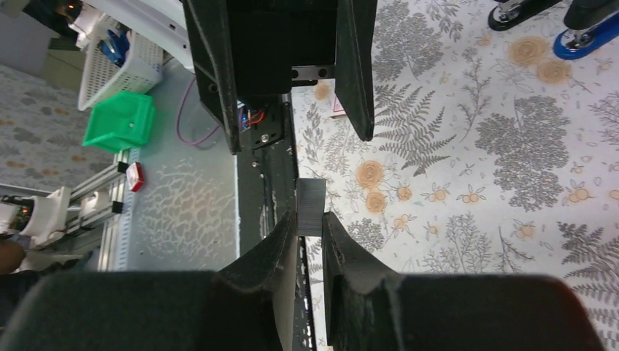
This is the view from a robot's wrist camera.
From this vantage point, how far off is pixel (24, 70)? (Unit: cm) approximately 188.0 cm
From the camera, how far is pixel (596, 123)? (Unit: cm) approximately 31.6 cm
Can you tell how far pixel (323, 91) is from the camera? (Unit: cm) approximately 52.5 cm
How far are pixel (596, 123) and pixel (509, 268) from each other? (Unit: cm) approximately 17.0 cm
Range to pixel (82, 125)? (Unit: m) approximately 2.017 m
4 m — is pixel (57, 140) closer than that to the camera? yes
